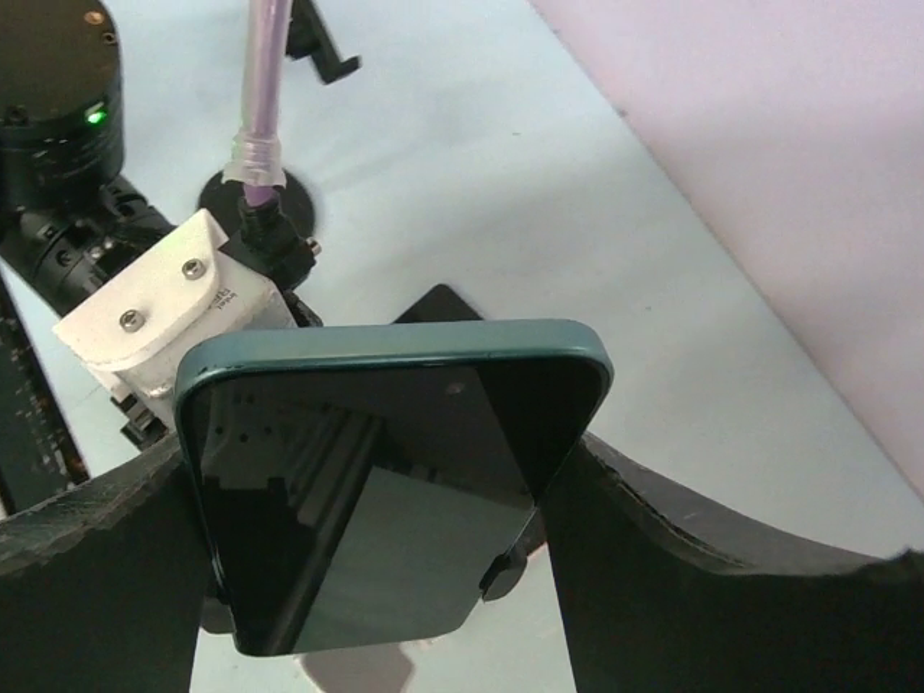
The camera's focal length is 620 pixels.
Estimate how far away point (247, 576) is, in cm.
13.4
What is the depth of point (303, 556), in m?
0.133
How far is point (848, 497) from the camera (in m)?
0.632
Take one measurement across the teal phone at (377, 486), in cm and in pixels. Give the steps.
True span ~ 6.8 cm
Edge pixels: (198, 495), (550, 479)
Span in the image = sqrt((550 - 198)**2 + (495 - 479)**2) = 352 px
